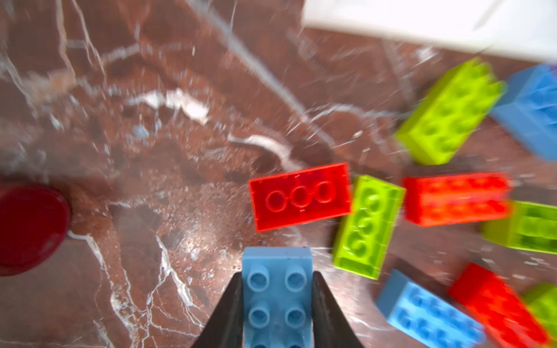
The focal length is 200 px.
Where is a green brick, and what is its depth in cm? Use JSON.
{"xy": [364, 233], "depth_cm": 14.2}
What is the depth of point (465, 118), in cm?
13.4
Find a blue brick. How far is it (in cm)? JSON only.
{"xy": [277, 270], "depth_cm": 8.4}
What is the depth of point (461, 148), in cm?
15.6
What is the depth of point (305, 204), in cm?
12.7
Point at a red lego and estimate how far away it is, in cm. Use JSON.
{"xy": [304, 196], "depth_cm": 12.9}
